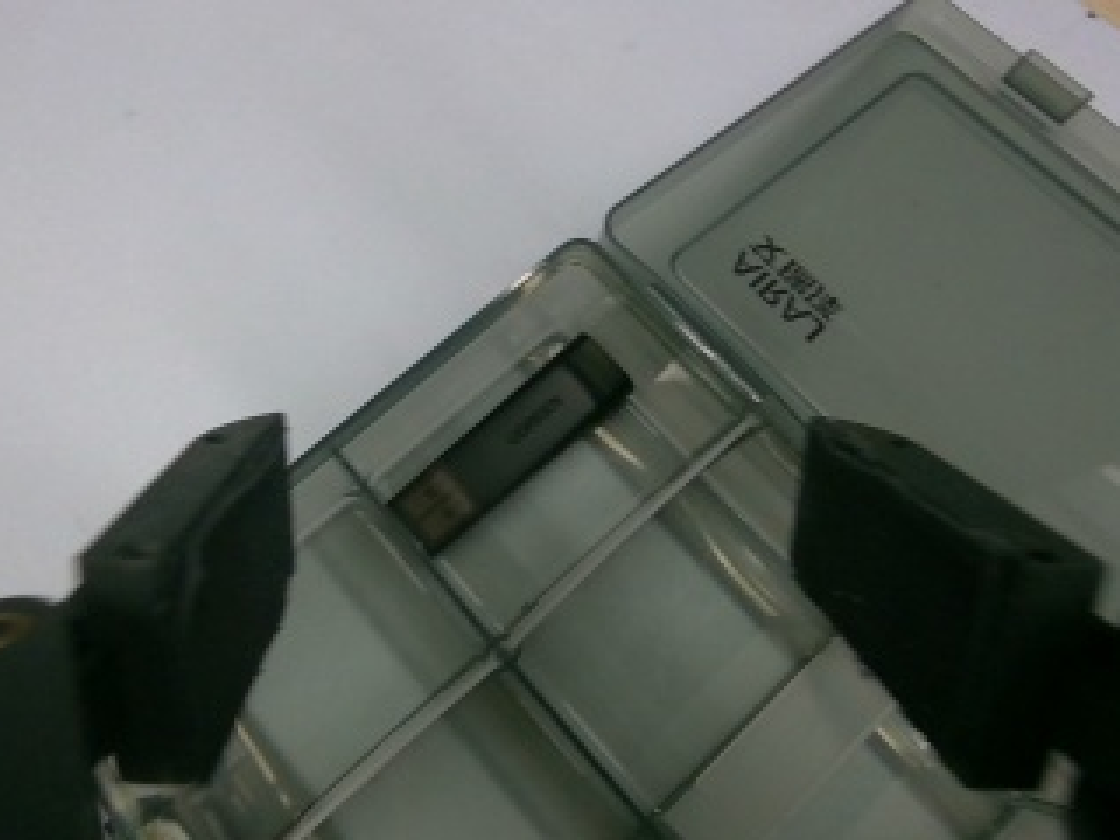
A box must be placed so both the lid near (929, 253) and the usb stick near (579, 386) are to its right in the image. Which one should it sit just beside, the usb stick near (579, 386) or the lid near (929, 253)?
the usb stick
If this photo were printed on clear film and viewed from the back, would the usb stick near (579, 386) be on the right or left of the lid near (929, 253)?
right
